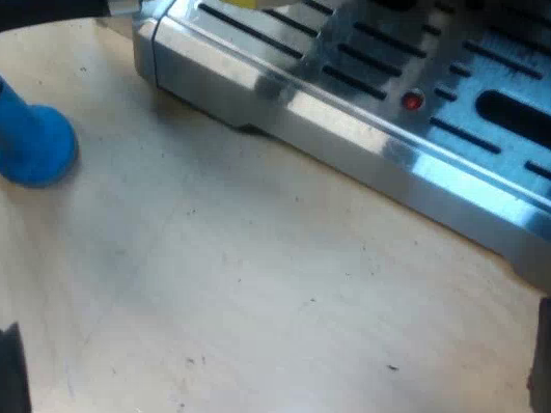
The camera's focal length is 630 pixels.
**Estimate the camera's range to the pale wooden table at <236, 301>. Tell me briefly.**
The distance from the camera to the pale wooden table at <236, 301> is 13.4 inches.

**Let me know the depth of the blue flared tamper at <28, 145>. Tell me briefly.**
The z-distance from the camera to the blue flared tamper at <28, 145> is 13.9 inches.

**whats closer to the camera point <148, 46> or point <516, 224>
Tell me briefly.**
Of point <148, 46> and point <516, 224>, nearest the camera position is point <516, 224>.

